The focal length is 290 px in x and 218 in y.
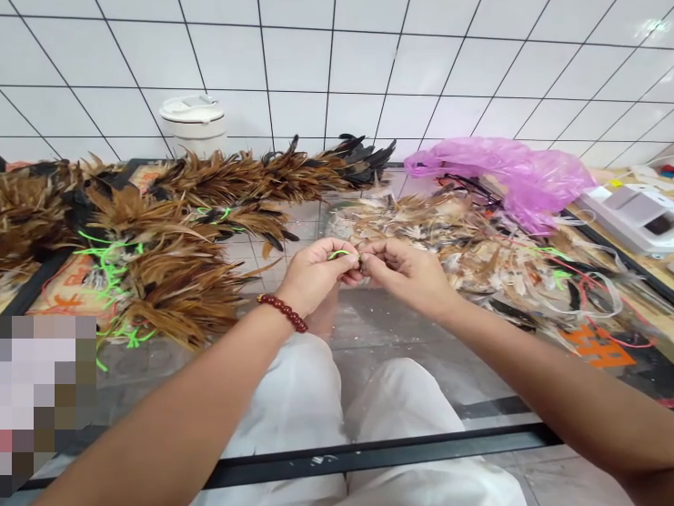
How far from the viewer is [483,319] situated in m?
0.278

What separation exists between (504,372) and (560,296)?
0.188 meters

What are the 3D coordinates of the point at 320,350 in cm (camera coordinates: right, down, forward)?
(-3.1, 23.4, 53.1)

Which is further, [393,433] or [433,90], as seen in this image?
[433,90]

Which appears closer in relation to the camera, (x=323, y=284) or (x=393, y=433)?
(x=323, y=284)

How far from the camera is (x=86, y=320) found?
27.5cm

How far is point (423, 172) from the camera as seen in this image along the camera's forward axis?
0.563m

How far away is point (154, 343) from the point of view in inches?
11.24

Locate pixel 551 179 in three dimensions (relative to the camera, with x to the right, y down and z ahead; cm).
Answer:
(34.0, -15.6, 46.4)

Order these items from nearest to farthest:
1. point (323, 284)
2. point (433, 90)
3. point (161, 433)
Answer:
point (161, 433)
point (323, 284)
point (433, 90)

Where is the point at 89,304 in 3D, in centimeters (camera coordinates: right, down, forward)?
(-27.9, 7.6, 31.5)

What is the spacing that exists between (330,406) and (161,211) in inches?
17.15

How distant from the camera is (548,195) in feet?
1.480

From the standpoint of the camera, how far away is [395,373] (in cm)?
57.2

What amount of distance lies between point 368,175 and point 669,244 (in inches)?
19.07

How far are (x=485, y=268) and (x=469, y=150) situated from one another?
10.76 inches

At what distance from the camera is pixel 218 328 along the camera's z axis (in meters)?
0.302

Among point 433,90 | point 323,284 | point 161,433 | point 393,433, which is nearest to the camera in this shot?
point 161,433

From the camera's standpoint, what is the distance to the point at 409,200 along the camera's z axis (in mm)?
455

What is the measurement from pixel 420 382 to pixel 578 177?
54.3 cm

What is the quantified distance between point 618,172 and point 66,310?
43.50 inches

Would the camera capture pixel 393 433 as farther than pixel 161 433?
Yes

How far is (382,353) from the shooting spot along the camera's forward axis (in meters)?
1.091
